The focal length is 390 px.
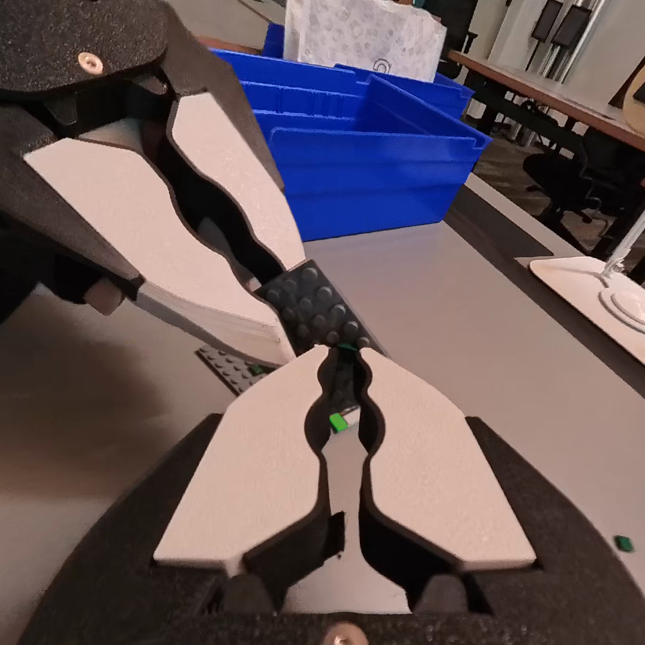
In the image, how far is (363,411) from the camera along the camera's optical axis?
9.9 centimetres

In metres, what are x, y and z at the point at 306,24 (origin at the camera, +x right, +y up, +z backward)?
(-0.018, 0.422, -0.633)

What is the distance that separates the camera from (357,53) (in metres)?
0.648

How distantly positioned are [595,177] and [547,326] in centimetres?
160.3

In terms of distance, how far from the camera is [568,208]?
206.6cm

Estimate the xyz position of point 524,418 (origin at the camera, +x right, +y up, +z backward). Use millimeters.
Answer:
(149, -72, -267)

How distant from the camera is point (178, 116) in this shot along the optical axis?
5.46 inches

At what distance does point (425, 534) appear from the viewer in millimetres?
61

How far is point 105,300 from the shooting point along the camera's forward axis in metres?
0.135

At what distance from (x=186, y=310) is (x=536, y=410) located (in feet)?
0.867

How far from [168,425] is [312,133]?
233 millimetres

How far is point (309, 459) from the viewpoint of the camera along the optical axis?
7.9 cm

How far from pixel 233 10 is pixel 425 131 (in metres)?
0.739

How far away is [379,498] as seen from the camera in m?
0.069

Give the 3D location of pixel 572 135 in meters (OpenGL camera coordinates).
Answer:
(1.054, 0.760, -1.684)

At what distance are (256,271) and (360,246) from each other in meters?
0.277

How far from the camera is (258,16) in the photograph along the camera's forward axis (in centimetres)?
104.5
